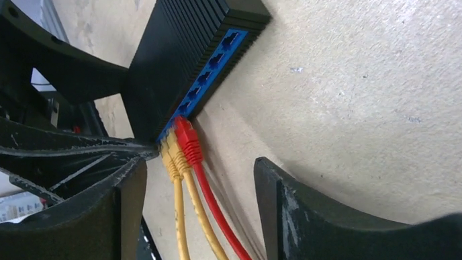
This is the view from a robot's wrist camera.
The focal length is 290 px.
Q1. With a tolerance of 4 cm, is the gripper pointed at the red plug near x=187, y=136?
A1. Yep.

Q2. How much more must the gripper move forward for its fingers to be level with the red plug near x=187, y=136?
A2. Still 5.0 cm.

